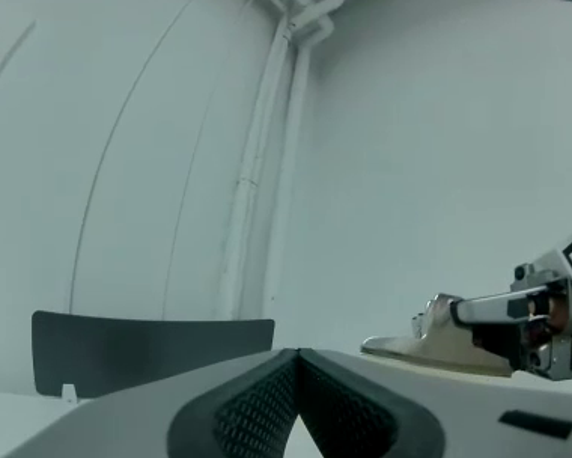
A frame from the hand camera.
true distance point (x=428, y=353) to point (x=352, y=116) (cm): 131.3
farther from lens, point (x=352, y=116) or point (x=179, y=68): point (x=352, y=116)
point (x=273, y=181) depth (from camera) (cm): 107.9
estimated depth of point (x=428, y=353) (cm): 18.4
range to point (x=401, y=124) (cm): 102.8
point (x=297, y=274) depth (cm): 114.9
